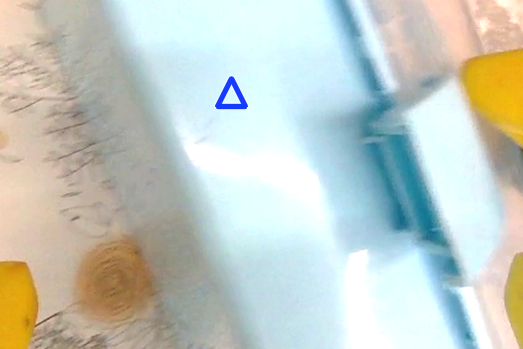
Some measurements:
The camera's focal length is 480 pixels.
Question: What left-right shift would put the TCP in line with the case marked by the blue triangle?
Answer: 0.4 inches left

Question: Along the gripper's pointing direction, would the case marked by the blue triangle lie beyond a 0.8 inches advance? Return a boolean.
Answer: True

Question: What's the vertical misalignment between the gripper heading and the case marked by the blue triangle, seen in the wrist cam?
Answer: 0.7 inches up

